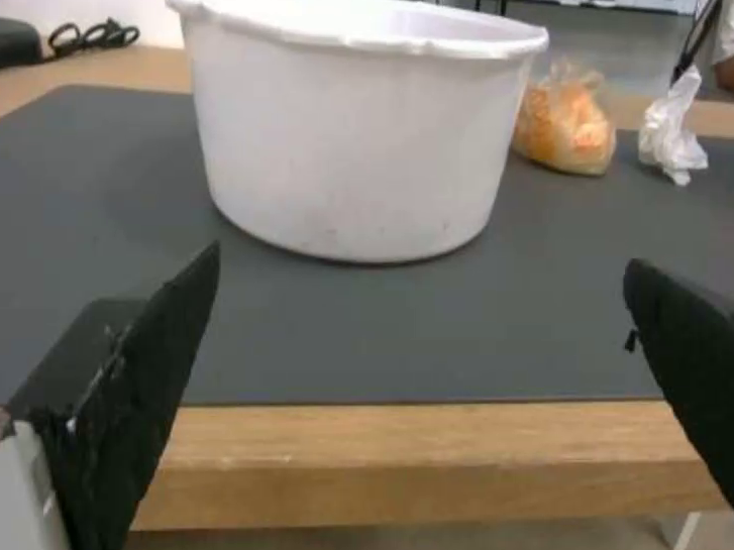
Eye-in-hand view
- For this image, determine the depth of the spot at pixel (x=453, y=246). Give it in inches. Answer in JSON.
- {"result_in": 11.7}
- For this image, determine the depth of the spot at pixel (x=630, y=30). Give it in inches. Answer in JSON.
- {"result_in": 113.9}
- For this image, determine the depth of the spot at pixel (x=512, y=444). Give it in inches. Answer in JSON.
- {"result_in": 7.6}
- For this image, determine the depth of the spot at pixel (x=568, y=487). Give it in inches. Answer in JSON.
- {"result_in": 7.5}
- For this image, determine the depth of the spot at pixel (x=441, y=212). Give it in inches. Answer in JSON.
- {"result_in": 10.9}
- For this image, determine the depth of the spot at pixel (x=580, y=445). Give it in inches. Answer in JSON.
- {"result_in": 7.6}
